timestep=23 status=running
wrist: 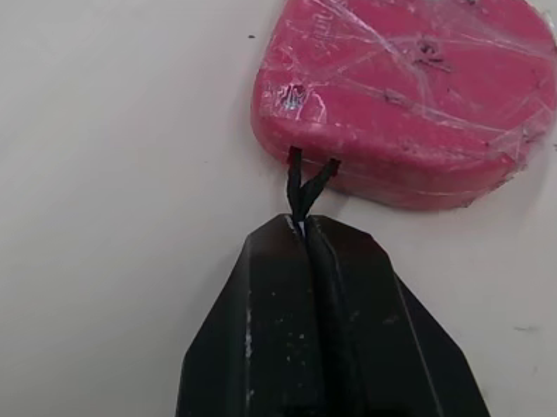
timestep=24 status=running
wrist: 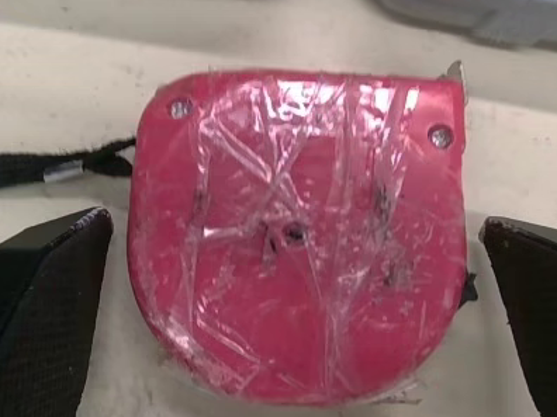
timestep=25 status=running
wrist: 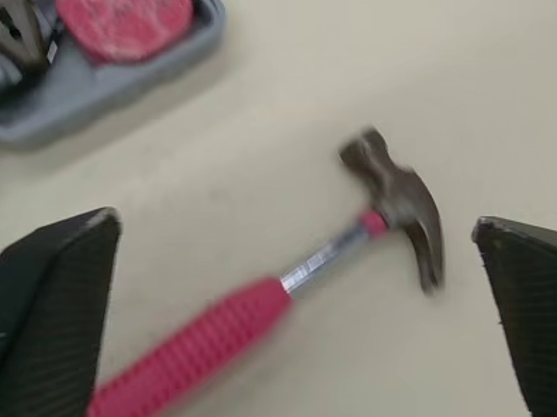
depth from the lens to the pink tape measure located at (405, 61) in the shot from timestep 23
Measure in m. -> 0.106m
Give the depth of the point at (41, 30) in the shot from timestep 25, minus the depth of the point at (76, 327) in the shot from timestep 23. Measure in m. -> 0.153m
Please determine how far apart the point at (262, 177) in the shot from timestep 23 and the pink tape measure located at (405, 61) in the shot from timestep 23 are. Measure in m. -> 0.036m
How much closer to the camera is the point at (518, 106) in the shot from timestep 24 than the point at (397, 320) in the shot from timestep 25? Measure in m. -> 0.115m
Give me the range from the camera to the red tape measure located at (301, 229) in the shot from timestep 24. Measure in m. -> 0.084m
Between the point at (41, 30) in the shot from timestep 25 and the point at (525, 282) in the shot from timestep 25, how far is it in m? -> 0.234m
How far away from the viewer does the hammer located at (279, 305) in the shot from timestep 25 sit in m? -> 0.214m
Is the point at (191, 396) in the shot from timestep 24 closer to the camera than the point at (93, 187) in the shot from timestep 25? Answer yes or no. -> yes
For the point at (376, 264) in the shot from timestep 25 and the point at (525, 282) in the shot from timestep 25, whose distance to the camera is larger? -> the point at (376, 264) in the shot from timestep 25
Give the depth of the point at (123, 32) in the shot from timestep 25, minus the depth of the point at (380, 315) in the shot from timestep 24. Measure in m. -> 0.146m
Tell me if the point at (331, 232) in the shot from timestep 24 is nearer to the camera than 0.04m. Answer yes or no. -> no
